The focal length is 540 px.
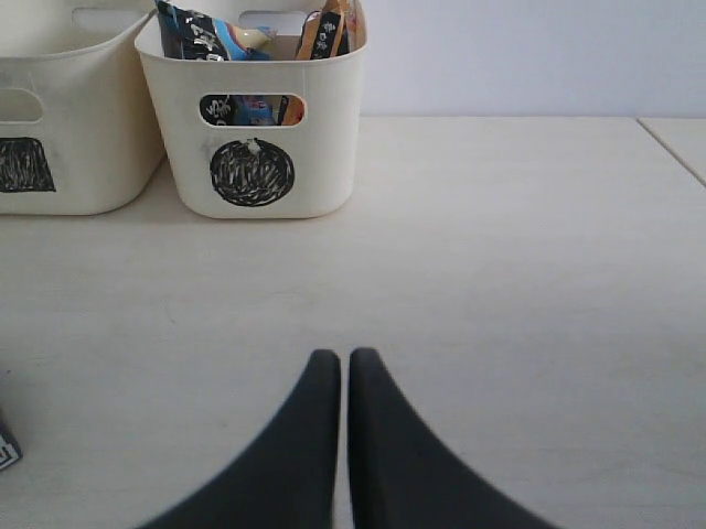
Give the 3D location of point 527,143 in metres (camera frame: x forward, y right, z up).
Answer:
(0.608, 0.196, 0.110)

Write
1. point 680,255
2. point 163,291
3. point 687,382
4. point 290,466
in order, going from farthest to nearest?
1. point 680,255
2. point 163,291
3. point 687,382
4. point 290,466

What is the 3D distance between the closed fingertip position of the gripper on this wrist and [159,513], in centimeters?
20.1

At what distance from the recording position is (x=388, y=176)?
0.544 metres

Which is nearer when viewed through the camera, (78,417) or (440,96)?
(78,417)

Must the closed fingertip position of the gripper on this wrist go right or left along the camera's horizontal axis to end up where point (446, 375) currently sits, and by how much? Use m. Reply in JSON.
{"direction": "right", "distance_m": 0.060}

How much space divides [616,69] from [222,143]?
47.4cm

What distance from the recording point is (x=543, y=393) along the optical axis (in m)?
0.328

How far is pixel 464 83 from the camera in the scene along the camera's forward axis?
643 mm

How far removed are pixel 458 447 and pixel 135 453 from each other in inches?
6.84

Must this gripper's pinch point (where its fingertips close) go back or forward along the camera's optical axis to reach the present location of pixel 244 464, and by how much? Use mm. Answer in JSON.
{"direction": "back", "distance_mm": 47}

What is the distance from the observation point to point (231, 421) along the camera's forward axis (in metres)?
0.310

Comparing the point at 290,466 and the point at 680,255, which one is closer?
the point at 290,466

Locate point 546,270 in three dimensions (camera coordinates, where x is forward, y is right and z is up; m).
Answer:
(0.425, 0.152, -0.022)

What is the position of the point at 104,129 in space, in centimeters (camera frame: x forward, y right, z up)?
(43.6, -19.7, 9.0)

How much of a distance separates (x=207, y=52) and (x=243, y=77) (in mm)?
117

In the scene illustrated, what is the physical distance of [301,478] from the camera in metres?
0.069

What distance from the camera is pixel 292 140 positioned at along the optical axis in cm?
42.3

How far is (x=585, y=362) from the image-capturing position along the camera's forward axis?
35.0cm

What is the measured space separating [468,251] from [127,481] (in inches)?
11.39

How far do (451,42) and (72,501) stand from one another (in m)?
0.554

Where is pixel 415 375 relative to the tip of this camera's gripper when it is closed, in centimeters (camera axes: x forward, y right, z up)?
(21.8, 4.0, -5.1)

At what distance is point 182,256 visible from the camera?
1.430ft

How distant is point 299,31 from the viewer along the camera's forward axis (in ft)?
1.998

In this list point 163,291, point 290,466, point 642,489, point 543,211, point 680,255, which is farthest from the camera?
point 543,211

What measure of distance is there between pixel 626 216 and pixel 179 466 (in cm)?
41.5

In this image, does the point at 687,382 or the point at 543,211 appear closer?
the point at 687,382
